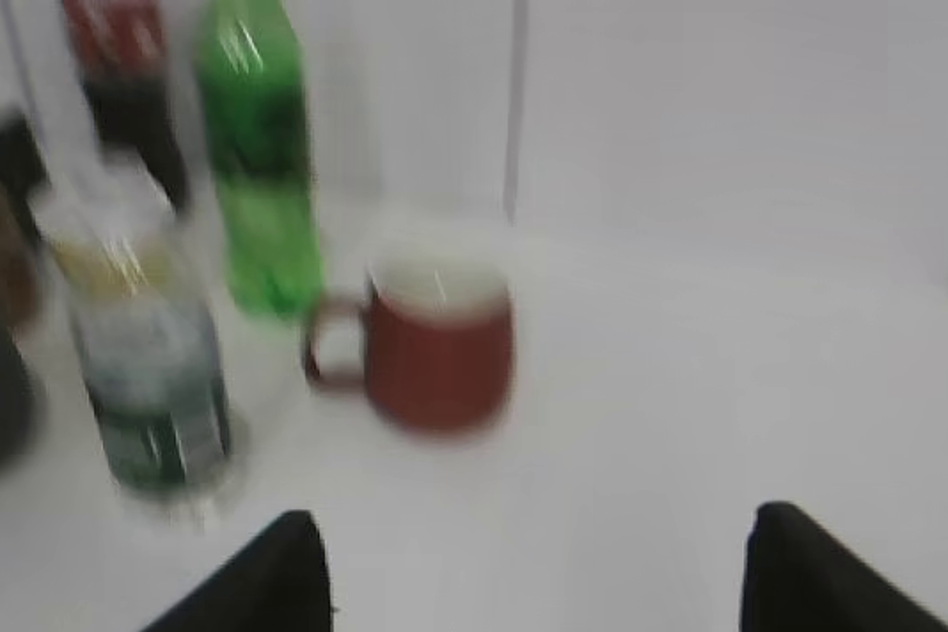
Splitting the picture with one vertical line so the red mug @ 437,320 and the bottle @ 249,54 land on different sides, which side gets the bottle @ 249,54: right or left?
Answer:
left
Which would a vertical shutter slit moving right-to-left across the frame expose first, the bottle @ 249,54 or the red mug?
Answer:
the red mug
